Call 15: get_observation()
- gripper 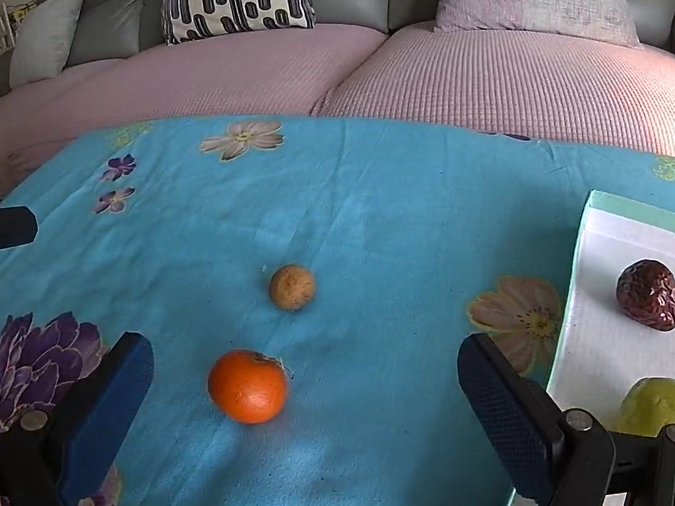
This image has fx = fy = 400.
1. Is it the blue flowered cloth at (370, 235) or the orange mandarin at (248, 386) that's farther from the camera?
the blue flowered cloth
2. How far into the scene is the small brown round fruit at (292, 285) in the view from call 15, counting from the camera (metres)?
0.214m
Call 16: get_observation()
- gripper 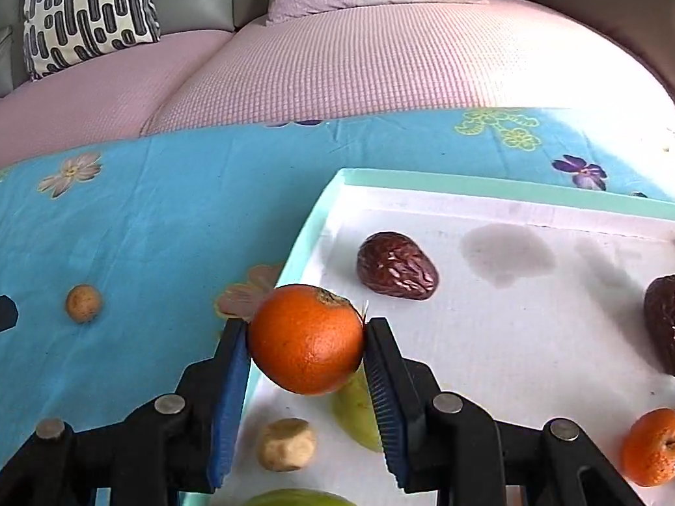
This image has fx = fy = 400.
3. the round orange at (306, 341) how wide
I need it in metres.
0.033m
